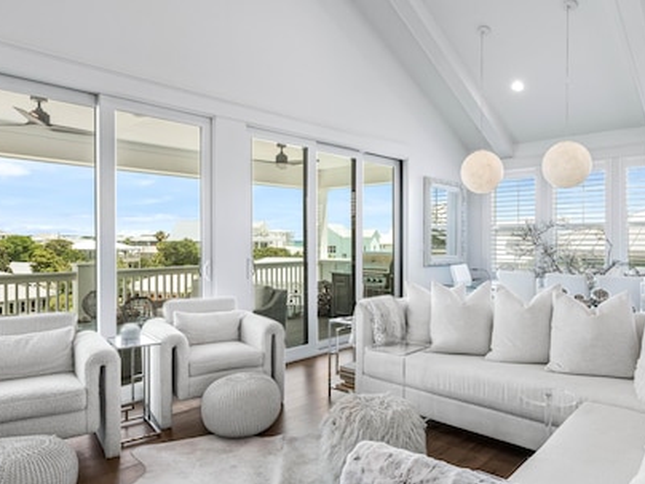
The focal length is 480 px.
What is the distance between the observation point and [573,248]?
6.19 meters

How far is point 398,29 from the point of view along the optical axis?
5.41m

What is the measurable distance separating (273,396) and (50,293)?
187 centimetres

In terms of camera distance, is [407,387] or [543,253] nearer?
[407,387]

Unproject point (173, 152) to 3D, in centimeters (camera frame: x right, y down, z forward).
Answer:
(-124, -76, 432)

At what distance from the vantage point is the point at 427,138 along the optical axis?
645cm

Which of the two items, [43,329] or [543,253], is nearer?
[43,329]

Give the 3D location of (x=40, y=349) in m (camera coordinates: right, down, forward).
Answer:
(-1.65, 0.64, 3.10)

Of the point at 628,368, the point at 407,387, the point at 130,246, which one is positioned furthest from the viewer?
the point at 130,246

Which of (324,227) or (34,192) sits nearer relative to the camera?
(34,192)

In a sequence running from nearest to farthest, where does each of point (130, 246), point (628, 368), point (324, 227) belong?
point (628, 368) < point (130, 246) < point (324, 227)

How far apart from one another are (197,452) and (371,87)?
169 inches

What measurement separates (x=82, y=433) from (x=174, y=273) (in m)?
1.67

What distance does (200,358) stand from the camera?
3.46 metres

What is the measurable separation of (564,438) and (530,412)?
26.7 inches

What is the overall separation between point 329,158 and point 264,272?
1502 millimetres

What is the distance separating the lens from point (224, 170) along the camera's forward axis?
4.50m

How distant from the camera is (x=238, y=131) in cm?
458

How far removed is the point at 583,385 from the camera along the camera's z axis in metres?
2.47

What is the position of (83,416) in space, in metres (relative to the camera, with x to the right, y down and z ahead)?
(-1.31, 0.97, 2.86)

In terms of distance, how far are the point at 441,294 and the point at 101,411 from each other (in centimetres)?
229

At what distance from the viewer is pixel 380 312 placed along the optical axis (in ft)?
11.9

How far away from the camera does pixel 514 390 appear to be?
8.60ft
